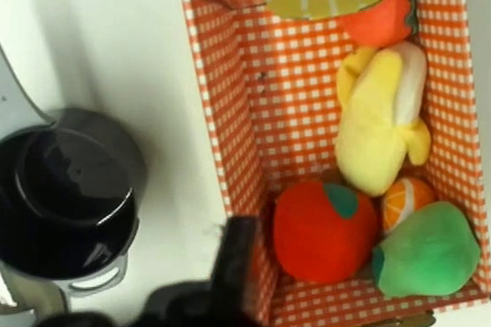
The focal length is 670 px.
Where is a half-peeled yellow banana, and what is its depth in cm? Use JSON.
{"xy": [374, 128], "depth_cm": 48.6}
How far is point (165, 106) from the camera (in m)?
0.53
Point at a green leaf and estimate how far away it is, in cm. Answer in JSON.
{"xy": [343, 200], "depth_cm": 49.3}
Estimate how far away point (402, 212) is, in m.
0.52
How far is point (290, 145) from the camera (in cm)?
54.5
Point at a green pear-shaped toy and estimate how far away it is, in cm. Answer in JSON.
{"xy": [427, 252], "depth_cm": 46.1}
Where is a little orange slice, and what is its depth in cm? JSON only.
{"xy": [405, 199], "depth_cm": 51.8}
